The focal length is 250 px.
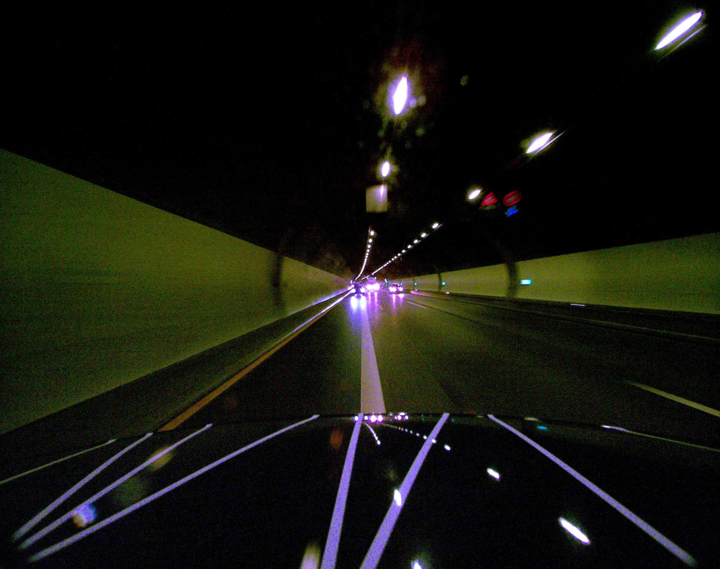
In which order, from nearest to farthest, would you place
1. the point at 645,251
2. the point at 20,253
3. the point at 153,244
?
the point at 20,253
the point at 153,244
the point at 645,251

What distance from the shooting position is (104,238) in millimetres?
3882

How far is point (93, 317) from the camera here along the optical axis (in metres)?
3.71

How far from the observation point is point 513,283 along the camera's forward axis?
852 inches

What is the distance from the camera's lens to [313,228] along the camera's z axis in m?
14.4

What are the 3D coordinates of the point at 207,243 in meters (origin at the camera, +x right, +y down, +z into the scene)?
(-3.85, -1.10, 6.35)

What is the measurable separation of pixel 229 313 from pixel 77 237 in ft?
13.5

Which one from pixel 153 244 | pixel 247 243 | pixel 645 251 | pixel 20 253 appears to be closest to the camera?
pixel 20 253

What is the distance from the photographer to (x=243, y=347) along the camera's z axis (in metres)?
6.77

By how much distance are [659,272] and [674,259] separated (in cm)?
79

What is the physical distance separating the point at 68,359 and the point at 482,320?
36.8ft

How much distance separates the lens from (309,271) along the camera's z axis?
732 inches

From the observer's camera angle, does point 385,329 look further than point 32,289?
Yes

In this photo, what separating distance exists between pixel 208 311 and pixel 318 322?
5.55 m

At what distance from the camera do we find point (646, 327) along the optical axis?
658 centimetres

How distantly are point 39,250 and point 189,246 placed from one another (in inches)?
104

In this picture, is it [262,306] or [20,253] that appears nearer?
[20,253]

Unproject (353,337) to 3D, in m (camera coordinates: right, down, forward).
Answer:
(-0.25, 1.59, 8.08)

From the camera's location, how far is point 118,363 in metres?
3.90

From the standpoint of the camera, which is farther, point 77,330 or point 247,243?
point 247,243

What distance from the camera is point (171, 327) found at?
201 inches

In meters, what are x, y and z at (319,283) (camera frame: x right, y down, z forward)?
(-3.84, -0.38, 23.28)

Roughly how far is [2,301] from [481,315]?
1313cm
